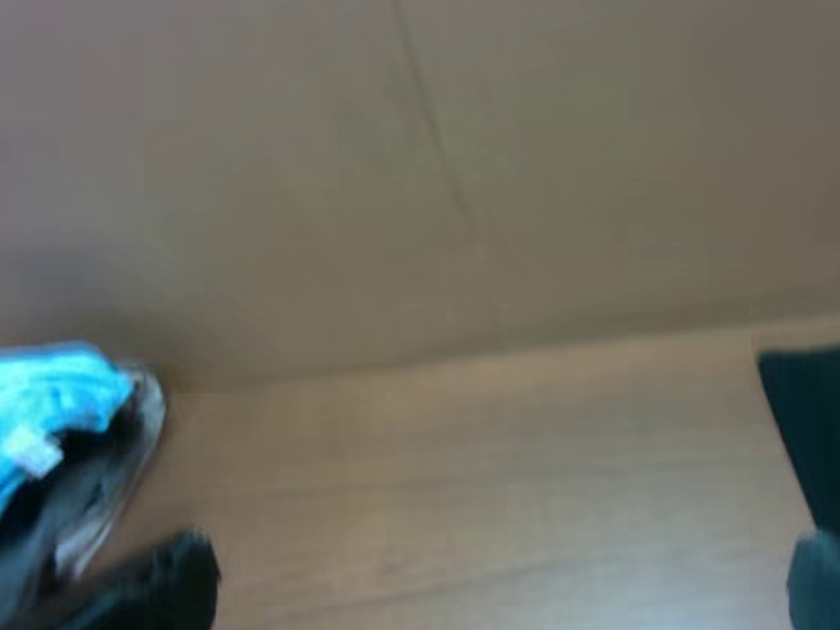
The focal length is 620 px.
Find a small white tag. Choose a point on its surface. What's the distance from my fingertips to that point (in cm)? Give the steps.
Where the fingertips would meet: at (500, 563), depth ≈ 9.5 cm
Small white tag: at (29, 451), depth ≈ 58.0 cm
Ahead = object depth - fingertip depth = 58.0 - 9.5 = 48.5 cm
Right of the fingertips ≈ -45.0 cm
Down from the fingertips ≈ 7.3 cm
Distance = √(ahead² + right² + down²) = √(48.5² + (-45.0)² + 7.3²) = 66.6 cm
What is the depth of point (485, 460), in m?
0.645
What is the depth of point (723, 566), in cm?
52.1
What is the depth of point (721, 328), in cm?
69.5
